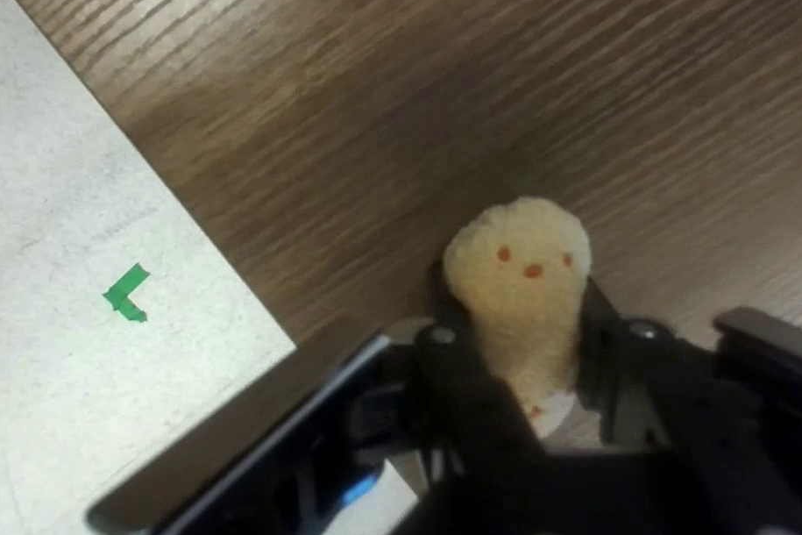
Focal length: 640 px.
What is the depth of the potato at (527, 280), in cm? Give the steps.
True span ≈ 4.6 cm
Opposite edges: (489, 208), (578, 375)
Span in the image = √((578 - 489)² + (375 - 208)²) = 189 px
Depth = focal length × true span / span in the image = 640 × 4.6 / 189 = 15.6 cm
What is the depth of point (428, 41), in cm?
15.8
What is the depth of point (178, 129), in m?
0.162
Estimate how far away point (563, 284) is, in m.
0.151
